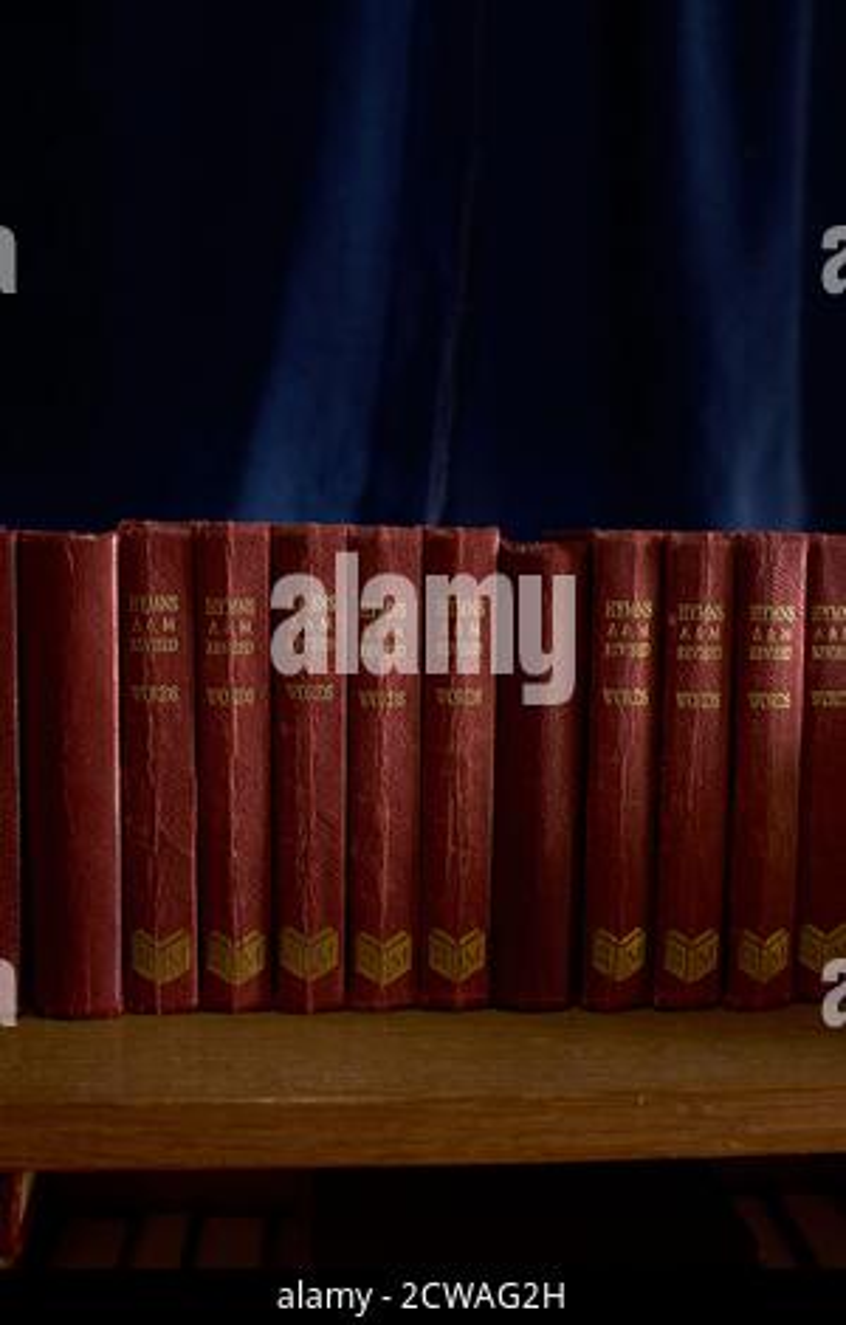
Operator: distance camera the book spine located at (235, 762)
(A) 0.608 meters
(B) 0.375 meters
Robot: (A)
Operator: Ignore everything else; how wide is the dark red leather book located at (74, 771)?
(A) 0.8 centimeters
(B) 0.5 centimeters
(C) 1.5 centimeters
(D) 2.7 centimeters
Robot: (D)
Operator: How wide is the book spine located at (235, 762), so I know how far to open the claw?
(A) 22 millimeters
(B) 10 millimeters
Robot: (A)
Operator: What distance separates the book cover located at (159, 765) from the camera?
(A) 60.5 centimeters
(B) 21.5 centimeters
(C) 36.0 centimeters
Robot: (A)
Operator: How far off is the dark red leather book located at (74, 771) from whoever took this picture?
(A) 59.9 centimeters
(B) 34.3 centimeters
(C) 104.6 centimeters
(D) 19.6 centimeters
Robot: (A)
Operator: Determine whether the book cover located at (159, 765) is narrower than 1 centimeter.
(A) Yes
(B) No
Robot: (B)
